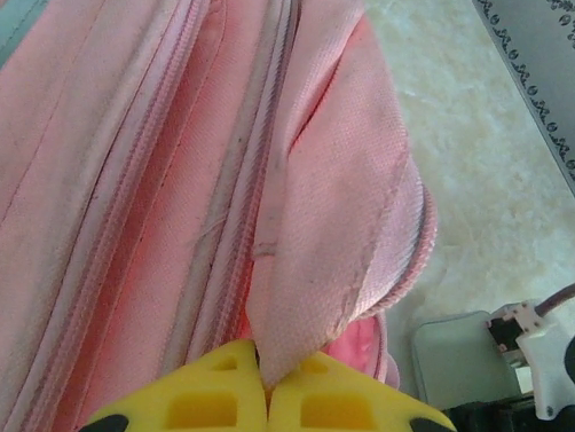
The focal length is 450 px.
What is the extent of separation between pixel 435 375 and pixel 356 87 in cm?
37.5

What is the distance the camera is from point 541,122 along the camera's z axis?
0.63 meters

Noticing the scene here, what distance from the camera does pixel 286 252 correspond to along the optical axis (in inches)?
3.10

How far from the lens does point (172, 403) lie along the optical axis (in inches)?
2.73

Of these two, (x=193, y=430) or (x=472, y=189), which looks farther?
(x=472, y=189)

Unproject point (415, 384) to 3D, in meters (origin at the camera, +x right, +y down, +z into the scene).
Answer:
(0.112, 0.147, 0.403)

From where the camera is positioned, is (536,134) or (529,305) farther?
(536,134)

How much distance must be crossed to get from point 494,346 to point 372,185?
424mm

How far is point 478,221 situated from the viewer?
49.0cm

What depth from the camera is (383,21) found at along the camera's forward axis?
517mm

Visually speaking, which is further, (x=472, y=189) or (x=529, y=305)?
(x=472, y=189)

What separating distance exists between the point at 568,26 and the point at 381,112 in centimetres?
65.5

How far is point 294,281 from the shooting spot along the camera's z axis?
7.6 centimetres

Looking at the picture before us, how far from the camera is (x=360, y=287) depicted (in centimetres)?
7.4

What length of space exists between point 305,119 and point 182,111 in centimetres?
4.2

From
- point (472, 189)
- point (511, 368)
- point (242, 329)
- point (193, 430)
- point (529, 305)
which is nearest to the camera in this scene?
point (193, 430)

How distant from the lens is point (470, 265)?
46.8 centimetres

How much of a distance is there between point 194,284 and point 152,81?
55 mm

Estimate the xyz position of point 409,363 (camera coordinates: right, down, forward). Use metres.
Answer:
(0.108, 0.131, 0.406)

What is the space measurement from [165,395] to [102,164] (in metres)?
0.07

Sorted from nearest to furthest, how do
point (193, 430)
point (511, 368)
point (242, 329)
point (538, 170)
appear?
1. point (193, 430)
2. point (242, 329)
3. point (511, 368)
4. point (538, 170)

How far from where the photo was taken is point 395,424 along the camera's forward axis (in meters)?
0.06

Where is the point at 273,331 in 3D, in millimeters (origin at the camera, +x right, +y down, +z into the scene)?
(-2, 19, 74)
